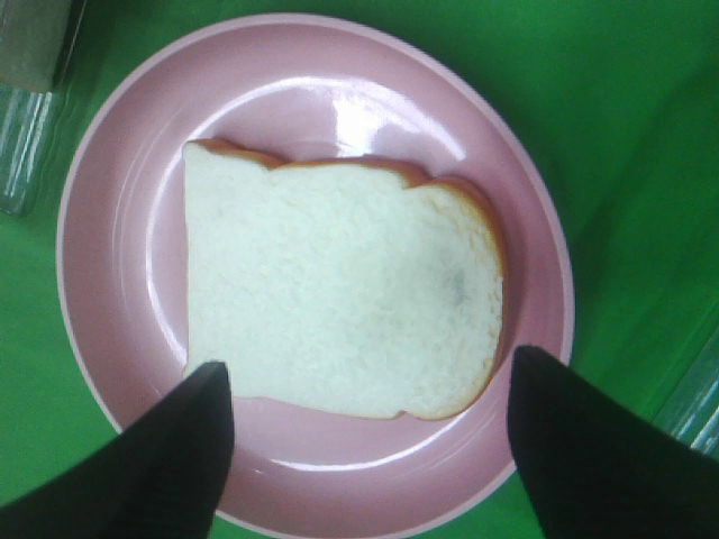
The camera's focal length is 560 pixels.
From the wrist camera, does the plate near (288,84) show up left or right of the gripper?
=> left
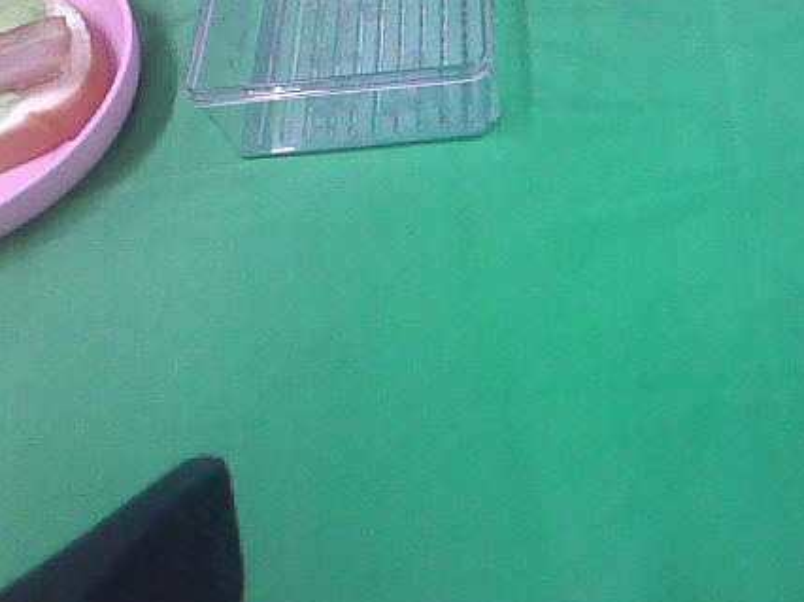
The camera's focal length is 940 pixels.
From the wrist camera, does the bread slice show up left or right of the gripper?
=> left
